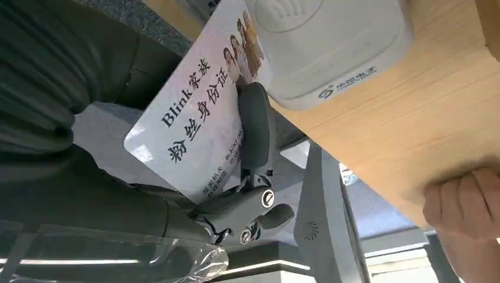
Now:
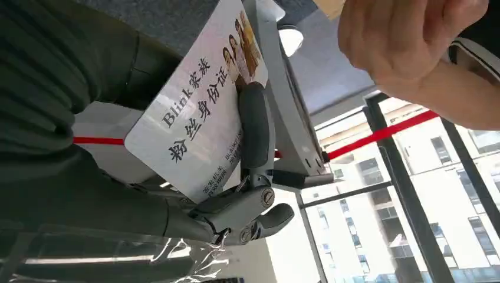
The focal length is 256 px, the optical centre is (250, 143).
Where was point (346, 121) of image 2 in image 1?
[403, 254]
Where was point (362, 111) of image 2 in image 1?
[423, 248]
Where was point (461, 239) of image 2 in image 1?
out of view
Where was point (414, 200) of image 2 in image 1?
out of view
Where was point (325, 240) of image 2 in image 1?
out of view
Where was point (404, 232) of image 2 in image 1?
out of view
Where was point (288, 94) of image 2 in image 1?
[345, 237]
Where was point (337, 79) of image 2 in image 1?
[394, 211]
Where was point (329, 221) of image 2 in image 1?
out of view
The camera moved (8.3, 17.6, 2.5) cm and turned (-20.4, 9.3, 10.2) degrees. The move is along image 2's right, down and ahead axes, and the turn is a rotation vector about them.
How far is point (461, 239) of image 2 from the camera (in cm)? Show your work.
Match in image 1: out of view, so can't triangulate
Depth by eye ≈ 254.5 cm
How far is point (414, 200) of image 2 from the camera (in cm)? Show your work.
Match in image 1: out of view, so can't triangulate
Depth by eye ≈ 276.0 cm
